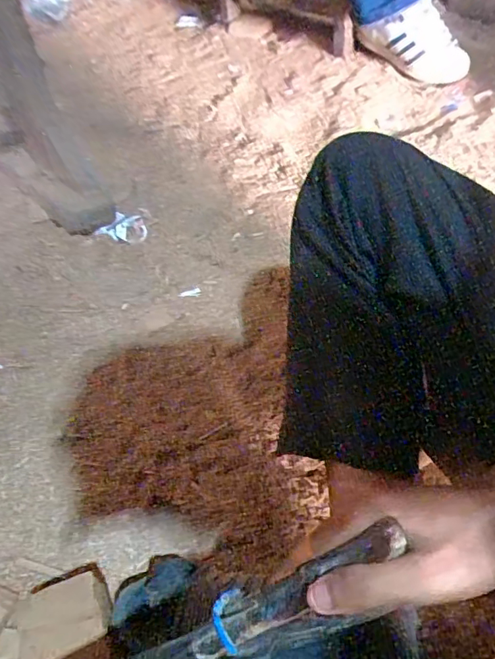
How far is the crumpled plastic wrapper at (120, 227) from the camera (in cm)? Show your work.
Opposite edges: (93, 232), (146, 238)
Actual size ≈ 9.1 cm
Size in the image = √((146 - 93)² + (238 - 232)²) = 53 px
Focal length ≈ 500 px
Distance = focal length · actual size / size in the image = 500 · 9.1 / 53 = 85.8 cm
